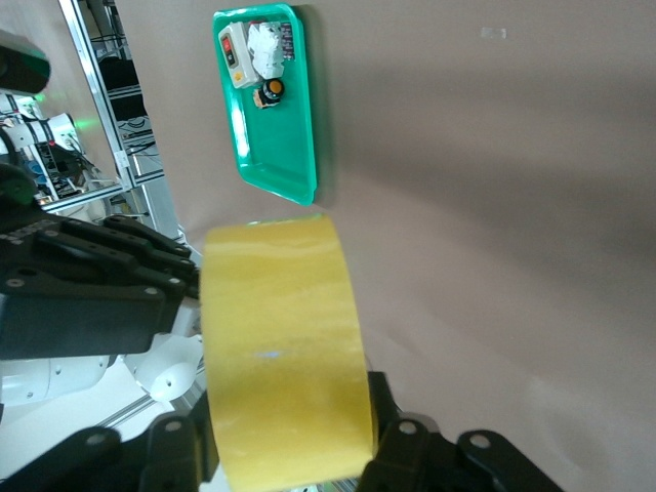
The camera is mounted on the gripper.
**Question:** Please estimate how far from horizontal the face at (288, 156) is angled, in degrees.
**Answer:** 1°

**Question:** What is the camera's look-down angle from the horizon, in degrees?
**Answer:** 34°

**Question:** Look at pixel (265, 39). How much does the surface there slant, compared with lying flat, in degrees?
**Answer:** 8°

